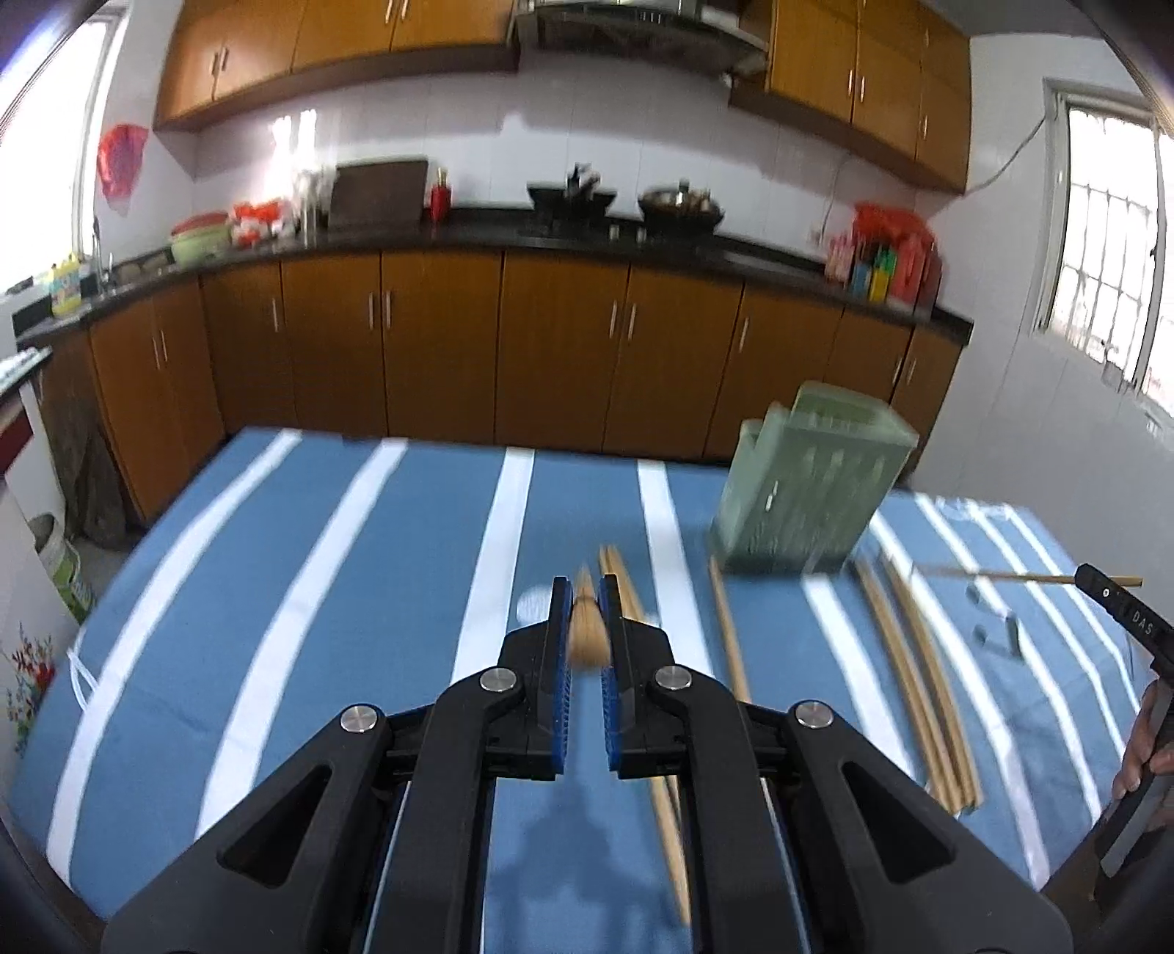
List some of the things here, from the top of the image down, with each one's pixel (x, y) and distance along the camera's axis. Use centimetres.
- red bottle: [439, 202]; 146.1 cm
- red plastic bag: [889, 225]; 145.2 cm
- green plastic basket: [804, 483]; 28.8 cm

